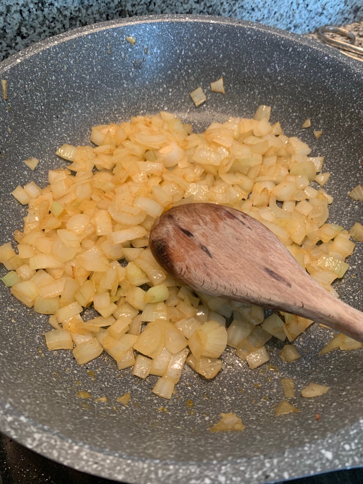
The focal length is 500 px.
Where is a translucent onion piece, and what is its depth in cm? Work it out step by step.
Location: (228, 423)
Edges: (209, 428), (241, 421)
Size in pixels = sqrt((241 - 209)**2 + (428 - 421)**2) = 33 px
Real size ~ 1.6 cm
Depth = focal length * real size / size in pixels = 500 * 1.6 / 33 = 24.2 cm
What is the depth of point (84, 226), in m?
0.300
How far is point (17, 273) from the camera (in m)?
0.292
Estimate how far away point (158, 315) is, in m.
0.287
